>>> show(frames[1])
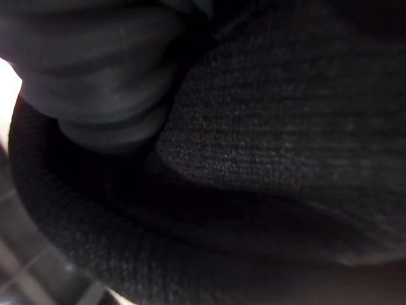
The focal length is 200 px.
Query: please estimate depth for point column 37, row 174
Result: 2.6 in
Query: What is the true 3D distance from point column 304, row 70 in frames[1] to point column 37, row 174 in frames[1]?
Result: 3.9 in
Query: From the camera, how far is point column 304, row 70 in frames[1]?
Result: 2.8 in
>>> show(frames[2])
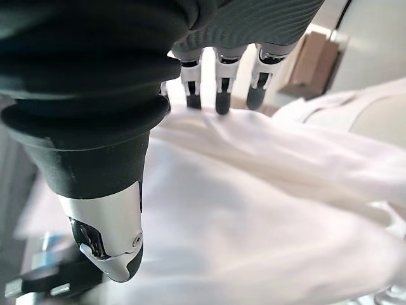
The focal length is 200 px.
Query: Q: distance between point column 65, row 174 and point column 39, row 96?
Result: 1.5 in
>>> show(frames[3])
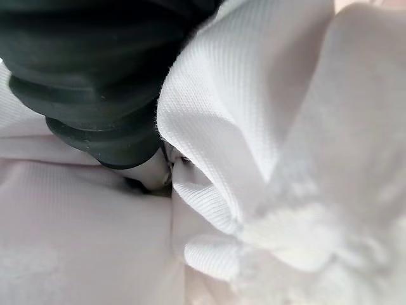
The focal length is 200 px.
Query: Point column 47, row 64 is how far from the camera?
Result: 2.1 in
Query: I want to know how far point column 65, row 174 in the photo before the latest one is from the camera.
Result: 3.4 in
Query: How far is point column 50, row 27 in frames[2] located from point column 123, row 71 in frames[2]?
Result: 0.8 in
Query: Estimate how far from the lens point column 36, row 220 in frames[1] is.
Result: 2.5 in
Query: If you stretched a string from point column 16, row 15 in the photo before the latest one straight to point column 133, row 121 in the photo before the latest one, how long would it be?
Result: 1.6 in
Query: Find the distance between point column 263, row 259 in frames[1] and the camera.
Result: 2.6 in
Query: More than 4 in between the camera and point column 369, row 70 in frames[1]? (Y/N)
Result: N
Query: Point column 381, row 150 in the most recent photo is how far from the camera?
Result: 2.0 in
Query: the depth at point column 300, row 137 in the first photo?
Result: 2.8 in
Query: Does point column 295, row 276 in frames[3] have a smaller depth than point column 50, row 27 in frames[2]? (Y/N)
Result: N
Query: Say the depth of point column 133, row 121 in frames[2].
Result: 2.9 in
